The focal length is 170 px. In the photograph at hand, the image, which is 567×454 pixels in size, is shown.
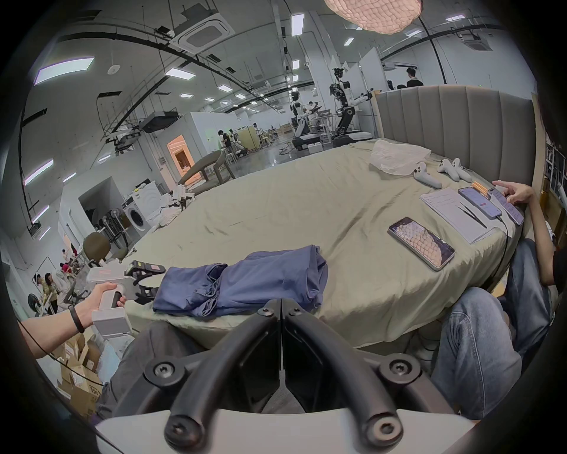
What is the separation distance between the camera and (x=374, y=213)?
39.3 centimetres

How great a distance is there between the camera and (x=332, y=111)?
11.482 ft

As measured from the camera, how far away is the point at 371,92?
1783mm

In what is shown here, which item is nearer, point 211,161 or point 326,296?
point 326,296

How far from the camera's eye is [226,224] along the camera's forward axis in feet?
2.000

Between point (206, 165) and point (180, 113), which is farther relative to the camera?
point (180, 113)

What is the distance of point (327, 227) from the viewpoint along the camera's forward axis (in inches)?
16.14

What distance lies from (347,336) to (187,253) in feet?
1.802

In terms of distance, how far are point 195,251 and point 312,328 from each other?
550mm

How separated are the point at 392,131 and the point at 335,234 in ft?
3.434

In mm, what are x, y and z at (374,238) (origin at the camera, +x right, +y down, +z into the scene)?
(196, 24, 327)

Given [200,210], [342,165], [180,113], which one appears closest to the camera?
[342,165]

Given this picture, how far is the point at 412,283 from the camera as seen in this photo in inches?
8.45

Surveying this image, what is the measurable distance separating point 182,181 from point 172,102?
22.782 ft

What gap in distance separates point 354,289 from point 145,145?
898.4cm

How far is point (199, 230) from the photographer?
0.660 meters

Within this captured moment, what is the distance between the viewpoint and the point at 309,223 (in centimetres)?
44.7

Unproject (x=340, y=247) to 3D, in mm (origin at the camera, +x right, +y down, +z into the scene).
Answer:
(120, 43, 342)

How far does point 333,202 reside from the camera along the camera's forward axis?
50.2cm

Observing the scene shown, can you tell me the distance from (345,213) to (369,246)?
140 mm

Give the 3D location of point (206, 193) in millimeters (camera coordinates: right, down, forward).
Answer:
(-628, -275, 1253)

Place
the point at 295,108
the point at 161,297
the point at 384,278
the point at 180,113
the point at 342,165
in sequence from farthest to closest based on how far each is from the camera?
the point at 180,113 → the point at 295,108 → the point at 342,165 → the point at 161,297 → the point at 384,278
